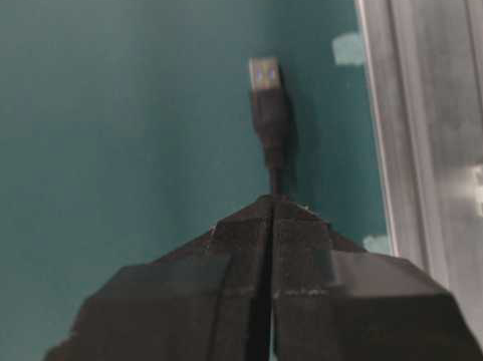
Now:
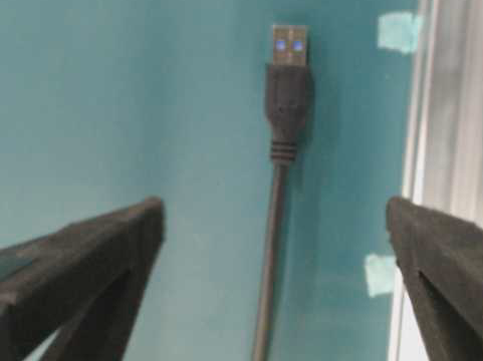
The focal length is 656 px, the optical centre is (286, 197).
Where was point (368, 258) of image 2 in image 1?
[365, 240]
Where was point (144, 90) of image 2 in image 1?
[161, 133]
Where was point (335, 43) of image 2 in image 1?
[302, 66]
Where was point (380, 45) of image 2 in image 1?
[337, 62]
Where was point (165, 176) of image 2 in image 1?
[186, 199]
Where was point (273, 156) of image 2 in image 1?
[267, 162]
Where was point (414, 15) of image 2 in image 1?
[358, 33]
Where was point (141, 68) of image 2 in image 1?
[157, 116]
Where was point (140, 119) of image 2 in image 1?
[161, 156]
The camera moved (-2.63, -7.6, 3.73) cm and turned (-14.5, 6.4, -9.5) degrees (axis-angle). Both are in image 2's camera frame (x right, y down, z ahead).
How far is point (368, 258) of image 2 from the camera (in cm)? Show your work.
Same point in image 1: (365, 240)
Lens distortion: small
With the camera's turn undone = (365, 240) rotated by (14.5, -6.4, 9.5) degrees = (298, 80)
Shift in y = 80 − 258 = -178 px
Pixels from centre = 80 − 197 = -117 px
Depth = (focal length × move down − pixels from centre × move ahead) ÷ shift = (656 × (-7.6) − (-117) × 3.73) ÷ (-178) = (-4985.6 − (-436.41)) ÷ (-178) = -4549.19 ÷ (-178) = 25.6 cm
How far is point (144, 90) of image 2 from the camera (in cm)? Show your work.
Same point in image 1: (161, 133)
Lens distortion: small
With the camera's turn undone = (161, 133) rotated by (14.5, -6.4, 9.5) degrees = (100, -75)
Shift in y = -75 − 90 = -165 px
Pixels from centre = -75 − 197 = -272 px
Depth = (focal length × move down − pixels from centre × move ahead) ÷ shift = (656 × (-7.6) − (-272) × 3.73) ÷ (-165) = (-4985.6 − (-1014.56)) ÷ (-165) = -3971.04 ÷ (-165) = 24.1 cm
